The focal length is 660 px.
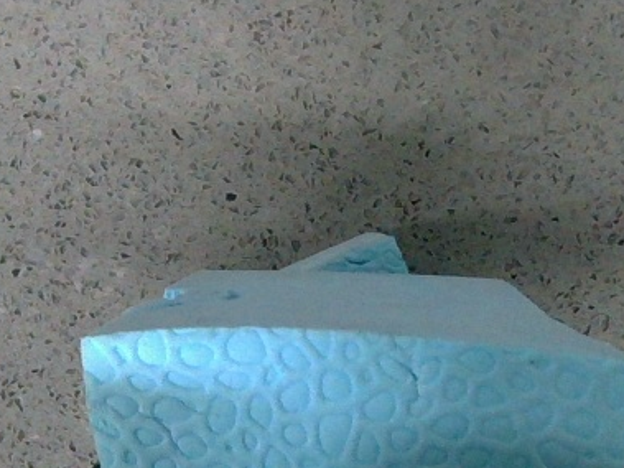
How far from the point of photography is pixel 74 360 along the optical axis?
197 millimetres

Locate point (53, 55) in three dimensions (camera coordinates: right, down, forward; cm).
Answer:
(-7.8, -5.4, 19.9)

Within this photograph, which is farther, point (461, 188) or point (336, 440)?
point (461, 188)

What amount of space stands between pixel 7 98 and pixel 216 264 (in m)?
0.082

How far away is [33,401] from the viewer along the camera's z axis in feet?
0.644

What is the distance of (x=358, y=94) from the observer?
0.653ft

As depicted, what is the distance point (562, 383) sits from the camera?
6.5 cm

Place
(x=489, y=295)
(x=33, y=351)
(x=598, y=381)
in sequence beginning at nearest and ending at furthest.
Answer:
(x=598, y=381) → (x=489, y=295) → (x=33, y=351)

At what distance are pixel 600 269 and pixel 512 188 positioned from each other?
3.5 centimetres

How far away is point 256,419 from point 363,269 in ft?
0.248

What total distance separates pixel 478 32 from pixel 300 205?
72 millimetres

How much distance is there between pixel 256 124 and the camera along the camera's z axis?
19.9 centimetres

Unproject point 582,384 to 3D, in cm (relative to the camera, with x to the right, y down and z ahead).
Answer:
(2.6, 1.5, 6.5)

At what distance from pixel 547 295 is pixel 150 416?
0.514 feet

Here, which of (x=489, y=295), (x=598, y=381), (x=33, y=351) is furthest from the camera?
(x=33, y=351)

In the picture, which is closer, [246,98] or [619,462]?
[619,462]

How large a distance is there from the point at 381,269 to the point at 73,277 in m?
0.106

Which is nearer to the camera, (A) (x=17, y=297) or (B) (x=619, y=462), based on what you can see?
(B) (x=619, y=462)

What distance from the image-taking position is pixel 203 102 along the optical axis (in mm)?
199

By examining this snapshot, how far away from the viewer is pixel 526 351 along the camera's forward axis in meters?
0.065

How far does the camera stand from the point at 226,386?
66mm

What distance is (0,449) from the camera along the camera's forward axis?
0.196 m

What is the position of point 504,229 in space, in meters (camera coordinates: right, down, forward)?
(0.056, -0.001, 0.198)
